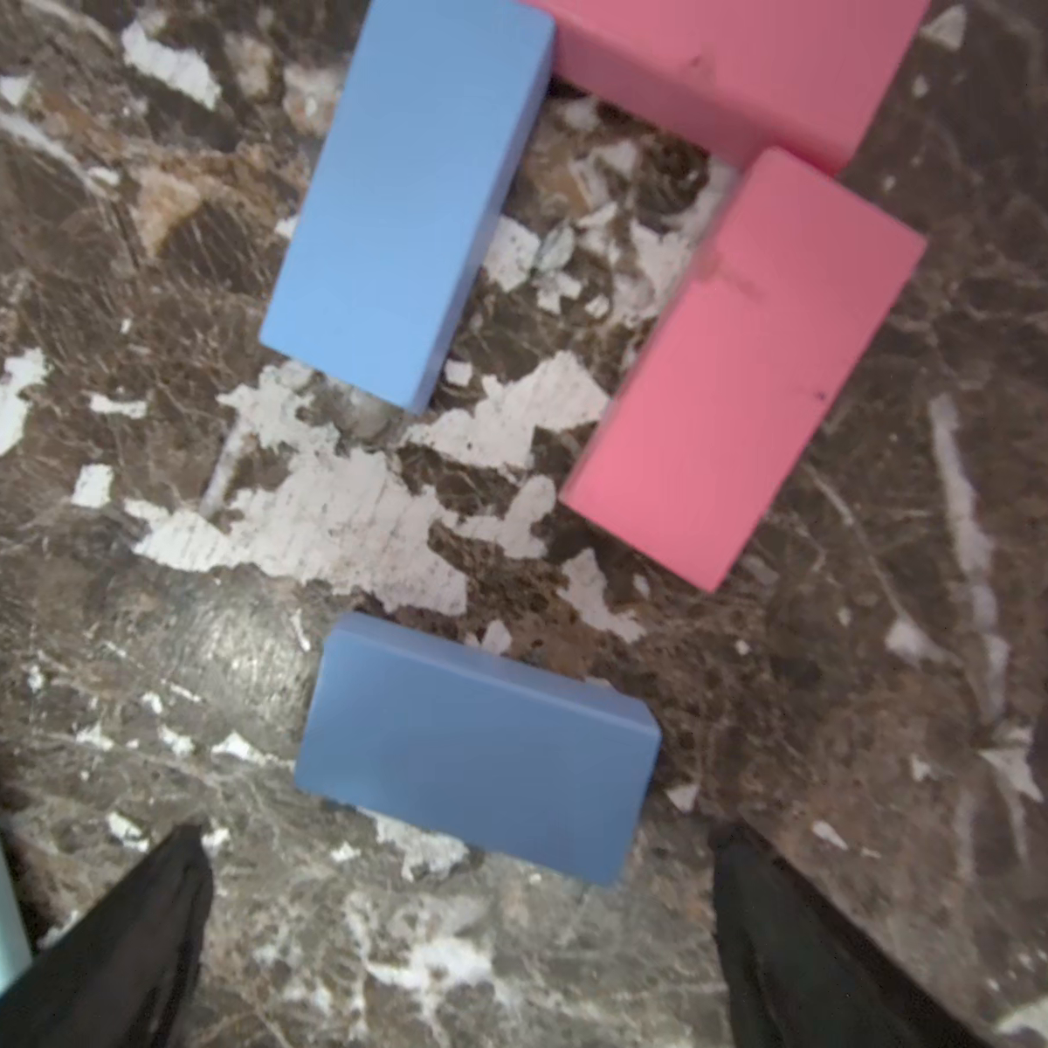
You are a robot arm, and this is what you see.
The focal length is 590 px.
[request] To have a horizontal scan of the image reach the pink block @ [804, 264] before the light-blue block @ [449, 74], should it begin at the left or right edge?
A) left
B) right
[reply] B) right
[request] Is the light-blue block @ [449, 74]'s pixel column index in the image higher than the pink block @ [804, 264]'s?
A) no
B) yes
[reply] A) no
